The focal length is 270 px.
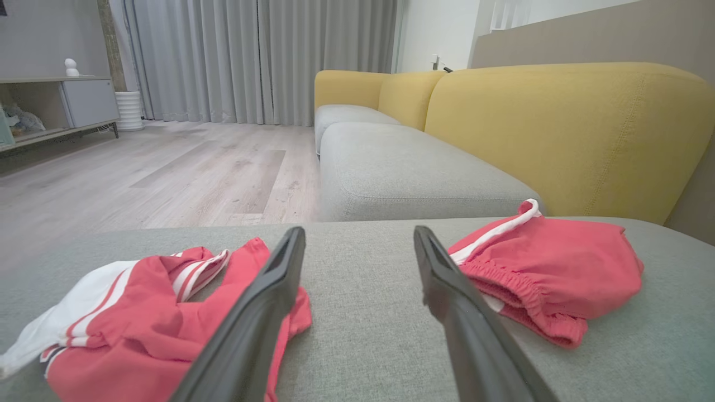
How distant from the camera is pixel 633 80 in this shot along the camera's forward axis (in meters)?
0.570

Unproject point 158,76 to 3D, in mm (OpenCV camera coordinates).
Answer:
(-2226, -1534, 2951)

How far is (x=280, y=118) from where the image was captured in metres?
3.356

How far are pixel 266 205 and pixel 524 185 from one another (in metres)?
1.037

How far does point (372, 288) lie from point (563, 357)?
0.163 m

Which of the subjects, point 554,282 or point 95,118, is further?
point 95,118

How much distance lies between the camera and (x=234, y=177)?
1581 mm

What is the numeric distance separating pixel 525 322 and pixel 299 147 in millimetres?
2315

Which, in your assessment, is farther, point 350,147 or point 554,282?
point 350,147

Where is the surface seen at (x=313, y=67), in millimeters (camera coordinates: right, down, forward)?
(-525, -1718, 3192)

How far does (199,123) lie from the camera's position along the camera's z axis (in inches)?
123.55

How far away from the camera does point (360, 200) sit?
622mm

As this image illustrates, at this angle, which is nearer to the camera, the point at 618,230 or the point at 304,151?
the point at 618,230

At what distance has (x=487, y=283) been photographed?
0.243 metres

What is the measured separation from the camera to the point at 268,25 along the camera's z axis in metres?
2.946

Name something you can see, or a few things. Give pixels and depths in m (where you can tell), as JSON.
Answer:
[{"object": "jersey", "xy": [139, 312]}, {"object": "shorts", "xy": [558, 267], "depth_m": 0.245}, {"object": "yellow backrest", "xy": [558, 128], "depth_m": 0.722}]

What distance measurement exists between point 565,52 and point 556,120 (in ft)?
1.906

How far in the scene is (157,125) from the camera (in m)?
2.818
